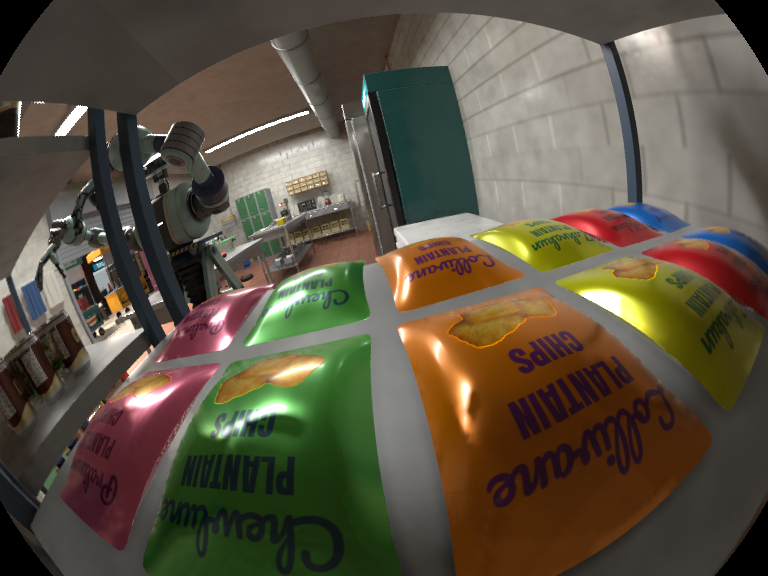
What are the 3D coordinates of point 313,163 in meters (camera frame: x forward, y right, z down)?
(6.122, -1.812, -3.200)

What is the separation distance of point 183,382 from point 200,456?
0.098 m

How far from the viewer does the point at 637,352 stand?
10.9cm

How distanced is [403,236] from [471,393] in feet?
4.304

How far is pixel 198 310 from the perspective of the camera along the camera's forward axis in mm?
257

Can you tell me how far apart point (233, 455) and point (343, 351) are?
8.8cm

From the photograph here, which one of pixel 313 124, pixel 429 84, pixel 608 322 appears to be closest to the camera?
pixel 608 322

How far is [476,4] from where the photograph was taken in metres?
0.214

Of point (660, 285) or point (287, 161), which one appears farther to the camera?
point (287, 161)

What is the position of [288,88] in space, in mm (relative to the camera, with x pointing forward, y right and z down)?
(2993, -1431, -2989)

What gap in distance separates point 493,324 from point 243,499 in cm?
13.4

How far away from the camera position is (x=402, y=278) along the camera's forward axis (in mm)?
236

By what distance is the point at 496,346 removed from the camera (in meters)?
0.108

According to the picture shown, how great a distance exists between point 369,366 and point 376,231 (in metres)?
2.469

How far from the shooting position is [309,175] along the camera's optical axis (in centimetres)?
600.1

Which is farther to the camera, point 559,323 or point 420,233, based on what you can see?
point 420,233

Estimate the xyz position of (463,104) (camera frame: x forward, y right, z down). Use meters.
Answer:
(1.449, 0.543, -1.254)

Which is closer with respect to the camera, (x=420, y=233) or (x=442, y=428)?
(x=442, y=428)

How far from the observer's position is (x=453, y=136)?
1594 mm

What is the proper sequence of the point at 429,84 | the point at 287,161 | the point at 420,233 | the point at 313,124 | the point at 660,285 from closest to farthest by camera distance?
the point at 660,285 → the point at 420,233 → the point at 429,84 → the point at 313,124 → the point at 287,161

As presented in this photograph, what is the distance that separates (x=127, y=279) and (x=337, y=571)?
54.8 cm

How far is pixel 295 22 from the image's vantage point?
0.713ft

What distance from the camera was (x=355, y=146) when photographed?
221.2 centimetres
